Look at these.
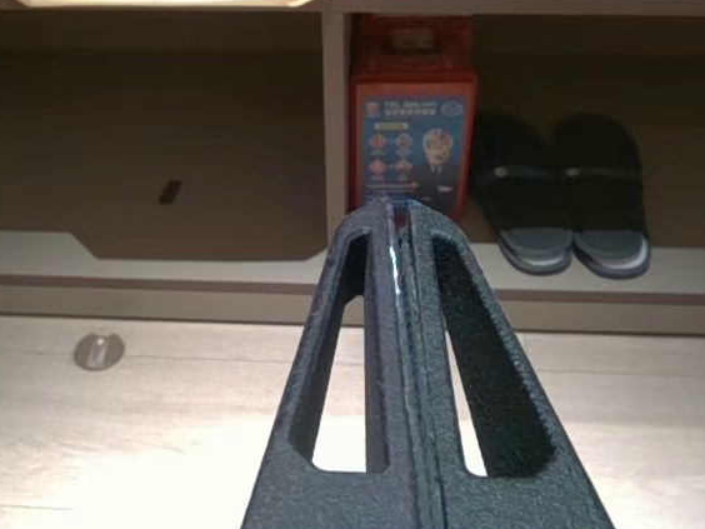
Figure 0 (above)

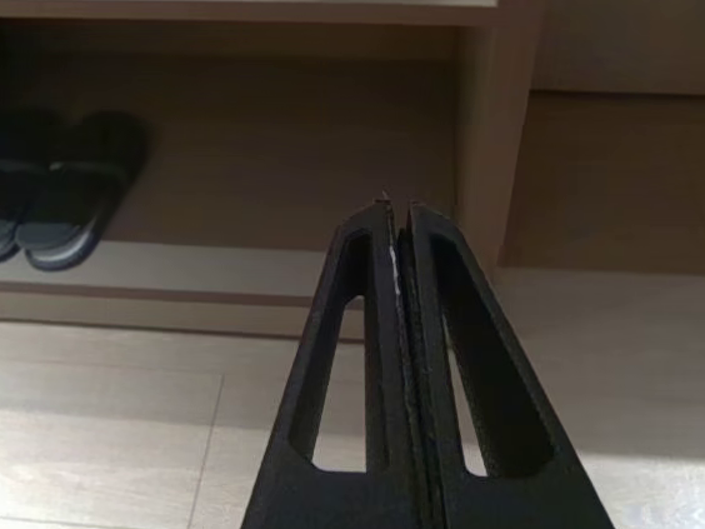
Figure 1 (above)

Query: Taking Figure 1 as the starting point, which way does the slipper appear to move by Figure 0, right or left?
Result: right
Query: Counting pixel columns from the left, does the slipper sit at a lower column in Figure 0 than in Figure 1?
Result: no
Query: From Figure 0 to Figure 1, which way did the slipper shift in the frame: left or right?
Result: left
